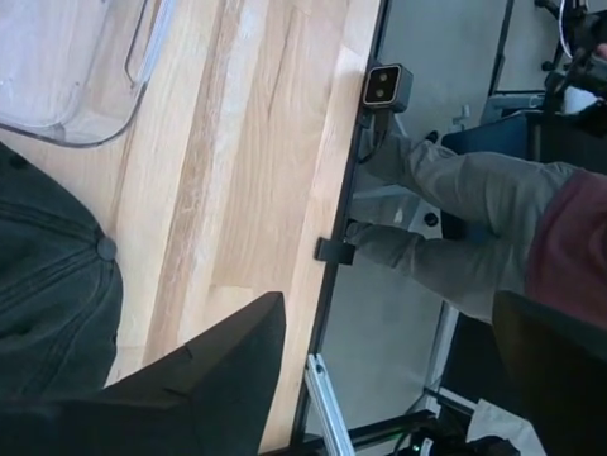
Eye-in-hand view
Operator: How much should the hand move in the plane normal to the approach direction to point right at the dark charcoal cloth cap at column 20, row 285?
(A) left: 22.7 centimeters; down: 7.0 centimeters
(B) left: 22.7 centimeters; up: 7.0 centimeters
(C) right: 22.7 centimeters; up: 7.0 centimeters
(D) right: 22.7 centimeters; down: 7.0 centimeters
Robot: A
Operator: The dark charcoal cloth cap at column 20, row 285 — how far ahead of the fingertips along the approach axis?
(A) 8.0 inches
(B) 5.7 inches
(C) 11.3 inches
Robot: B
